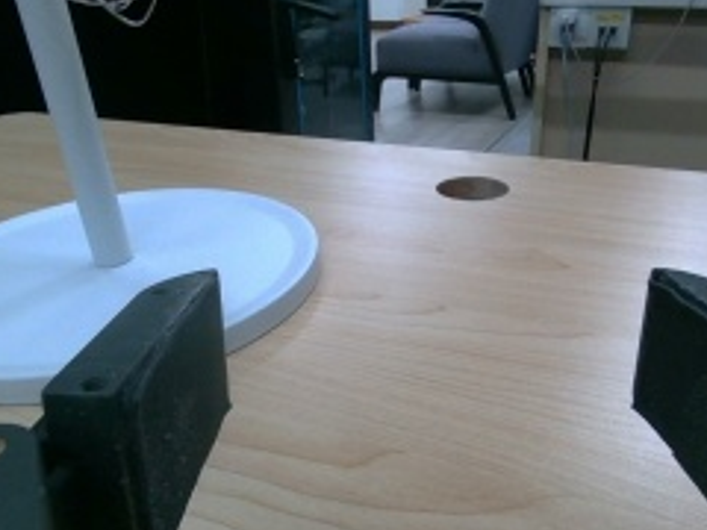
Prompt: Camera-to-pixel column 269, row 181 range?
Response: 47.7 cm

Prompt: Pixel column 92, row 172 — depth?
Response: 31.2 cm

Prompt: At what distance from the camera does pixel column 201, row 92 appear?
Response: 159.3 cm

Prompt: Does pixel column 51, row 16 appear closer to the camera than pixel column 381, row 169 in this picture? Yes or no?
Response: yes

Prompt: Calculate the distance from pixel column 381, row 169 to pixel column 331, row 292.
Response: 19.6 cm

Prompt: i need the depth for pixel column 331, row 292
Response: 31.6 cm

